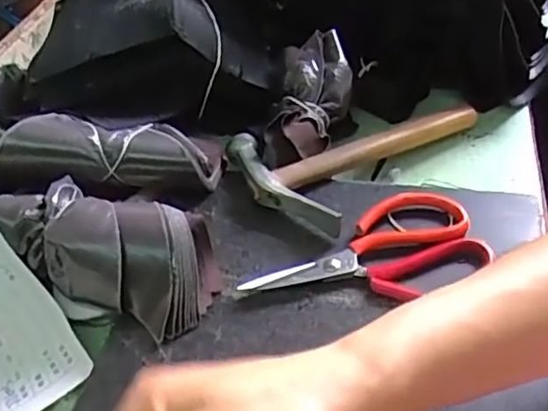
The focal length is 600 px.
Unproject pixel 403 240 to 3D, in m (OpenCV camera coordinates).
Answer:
(0.098, 0.027, 0.452)

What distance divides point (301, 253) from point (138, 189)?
15.1cm

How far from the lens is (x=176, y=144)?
499 mm

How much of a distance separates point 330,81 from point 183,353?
0.904 ft

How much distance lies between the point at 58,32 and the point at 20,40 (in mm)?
106

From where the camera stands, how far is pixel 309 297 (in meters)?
0.43

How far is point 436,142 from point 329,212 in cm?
16.9

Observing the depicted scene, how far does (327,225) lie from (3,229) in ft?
0.77

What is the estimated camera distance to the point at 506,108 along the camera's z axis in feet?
1.97

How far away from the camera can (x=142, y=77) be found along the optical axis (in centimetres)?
54.1

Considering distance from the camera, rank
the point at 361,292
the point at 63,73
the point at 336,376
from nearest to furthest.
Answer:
the point at 336,376 < the point at 361,292 < the point at 63,73

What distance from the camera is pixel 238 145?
0.53 m

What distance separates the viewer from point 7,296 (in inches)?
17.21

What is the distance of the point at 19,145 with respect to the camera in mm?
479

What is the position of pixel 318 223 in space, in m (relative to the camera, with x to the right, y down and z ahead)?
(0.035, 0.014, 0.469)

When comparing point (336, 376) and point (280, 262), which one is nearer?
point (336, 376)

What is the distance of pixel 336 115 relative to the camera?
21.60 inches

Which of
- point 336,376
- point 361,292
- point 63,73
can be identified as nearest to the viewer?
point 336,376

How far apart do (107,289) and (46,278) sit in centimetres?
4.6

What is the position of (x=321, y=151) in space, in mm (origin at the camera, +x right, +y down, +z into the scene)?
(42, -47, 528)

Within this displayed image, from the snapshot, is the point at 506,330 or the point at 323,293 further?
the point at 323,293

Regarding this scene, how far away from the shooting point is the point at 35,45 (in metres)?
0.64
